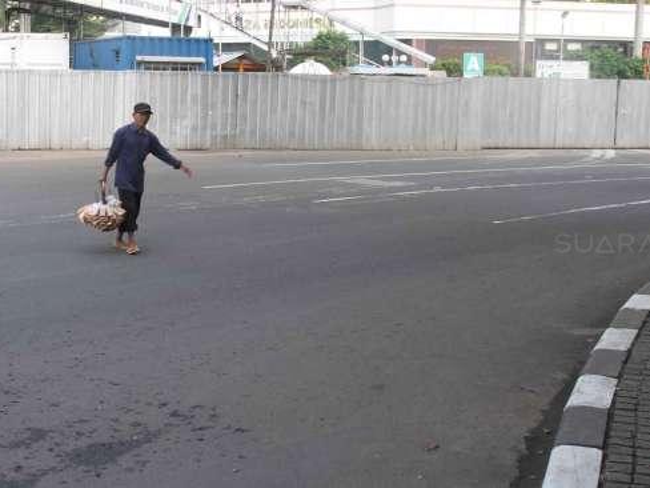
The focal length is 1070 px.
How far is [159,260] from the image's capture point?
10534 mm

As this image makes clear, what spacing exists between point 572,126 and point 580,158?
169 inches

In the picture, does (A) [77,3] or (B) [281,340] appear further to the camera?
(A) [77,3]

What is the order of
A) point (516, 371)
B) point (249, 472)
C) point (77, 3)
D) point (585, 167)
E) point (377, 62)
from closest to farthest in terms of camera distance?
point (249, 472) < point (516, 371) < point (585, 167) < point (77, 3) < point (377, 62)

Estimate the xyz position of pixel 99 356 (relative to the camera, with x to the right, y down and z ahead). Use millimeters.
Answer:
(-1471, 733, 6930)

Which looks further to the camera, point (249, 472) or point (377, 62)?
point (377, 62)

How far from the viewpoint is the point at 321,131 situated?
28.1 meters

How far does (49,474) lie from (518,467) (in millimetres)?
2230

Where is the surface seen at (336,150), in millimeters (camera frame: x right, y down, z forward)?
(299, -2486, 28207)

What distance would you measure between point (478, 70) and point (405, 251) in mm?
30013

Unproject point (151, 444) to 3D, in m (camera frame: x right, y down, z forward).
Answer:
(-0.87, 1.01, 5.34)

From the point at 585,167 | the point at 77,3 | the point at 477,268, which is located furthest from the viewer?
the point at 77,3

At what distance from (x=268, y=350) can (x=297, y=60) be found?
4606 cm

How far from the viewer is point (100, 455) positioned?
16.9 ft

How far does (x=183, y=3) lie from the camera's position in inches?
1696

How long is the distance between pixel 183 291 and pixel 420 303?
201 cm

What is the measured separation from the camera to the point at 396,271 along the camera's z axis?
1032 centimetres

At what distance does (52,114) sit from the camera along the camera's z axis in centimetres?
2528

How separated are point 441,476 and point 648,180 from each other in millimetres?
17014

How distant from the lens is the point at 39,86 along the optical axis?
2507 centimetres

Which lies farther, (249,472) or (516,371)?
(516,371)

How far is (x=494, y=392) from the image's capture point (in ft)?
21.2

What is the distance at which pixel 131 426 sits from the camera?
18.4 ft
